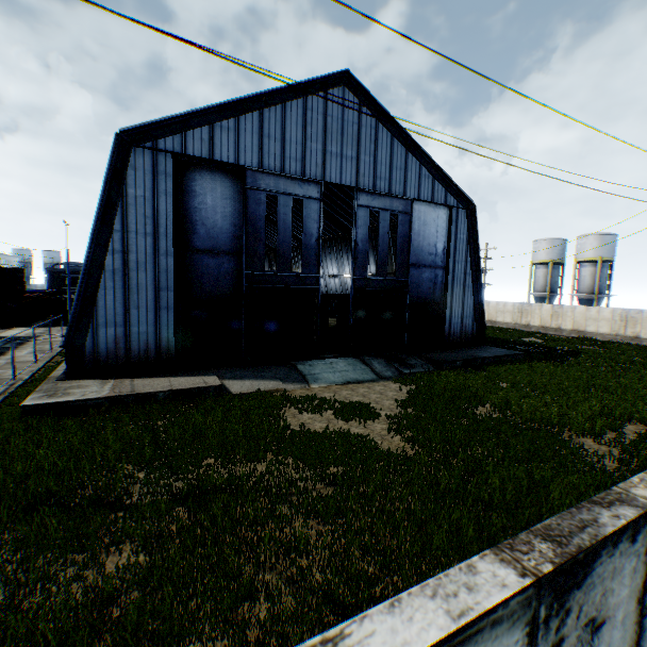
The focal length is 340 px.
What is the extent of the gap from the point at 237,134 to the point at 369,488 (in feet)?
57.4

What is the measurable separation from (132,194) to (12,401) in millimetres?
9956

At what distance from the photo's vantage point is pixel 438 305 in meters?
25.4

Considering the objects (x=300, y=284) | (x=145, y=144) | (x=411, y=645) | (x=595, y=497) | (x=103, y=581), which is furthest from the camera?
(x=300, y=284)

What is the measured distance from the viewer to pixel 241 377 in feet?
55.5

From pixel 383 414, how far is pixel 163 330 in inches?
445

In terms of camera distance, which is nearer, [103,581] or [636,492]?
[636,492]

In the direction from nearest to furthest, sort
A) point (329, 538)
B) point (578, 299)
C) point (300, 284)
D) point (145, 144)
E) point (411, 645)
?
point (411, 645) → point (329, 538) → point (145, 144) → point (300, 284) → point (578, 299)

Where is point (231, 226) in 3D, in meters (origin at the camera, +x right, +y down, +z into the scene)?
(-4.97, -5.27, 18.29)

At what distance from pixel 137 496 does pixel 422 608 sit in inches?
347

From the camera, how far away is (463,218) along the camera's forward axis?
25.7 meters

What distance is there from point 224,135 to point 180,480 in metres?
16.0

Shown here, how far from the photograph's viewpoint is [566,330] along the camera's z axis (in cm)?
4030

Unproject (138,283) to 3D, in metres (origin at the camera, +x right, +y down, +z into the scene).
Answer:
(-8.78, -1.91, 16.13)

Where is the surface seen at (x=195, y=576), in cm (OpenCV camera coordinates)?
(-212, 418, 569)

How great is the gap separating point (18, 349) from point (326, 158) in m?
24.3

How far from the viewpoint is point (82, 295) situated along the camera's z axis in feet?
49.4

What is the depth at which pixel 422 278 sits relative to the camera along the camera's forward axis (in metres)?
24.4

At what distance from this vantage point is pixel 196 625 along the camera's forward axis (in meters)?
5.15

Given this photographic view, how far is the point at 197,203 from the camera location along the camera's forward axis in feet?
57.0

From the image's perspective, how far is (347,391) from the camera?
55.4 ft

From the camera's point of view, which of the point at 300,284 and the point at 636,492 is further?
the point at 300,284

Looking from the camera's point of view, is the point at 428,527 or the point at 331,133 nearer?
the point at 428,527
